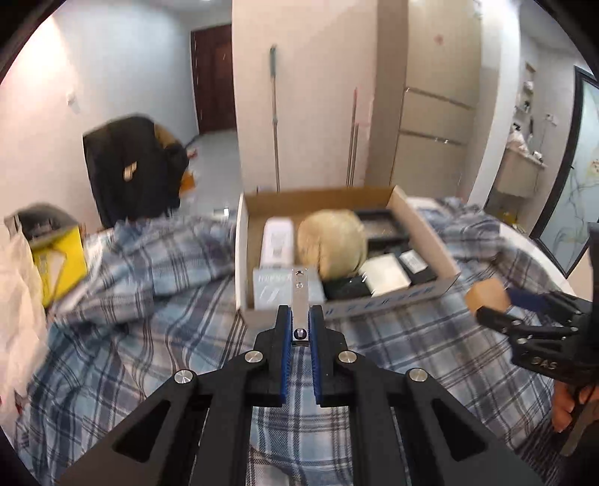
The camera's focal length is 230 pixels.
Q: Going by depth from the camera, is the spot at (365,158) the nearer one relative to the spot at (298,81)? Reply YES or NO.
A: NO
Q: I'd like to know the distance between the spot at (441,264) and the spot at (248,180).
A: 1623 mm
Q: Is distance camera to the spot at (313,102) smaller than 600 mm? Reply YES or NO.
A: NO
Q: Can you tell if the spot at (170,140) is closer to the camera than the spot at (248,180)? Reply YES or NO.
A: YES
Q: Depth estimate for the spot at (458,409), please.
A: 41 mm
Q: Depth estimate for the spot at (441,264), please.
A: 243 mm
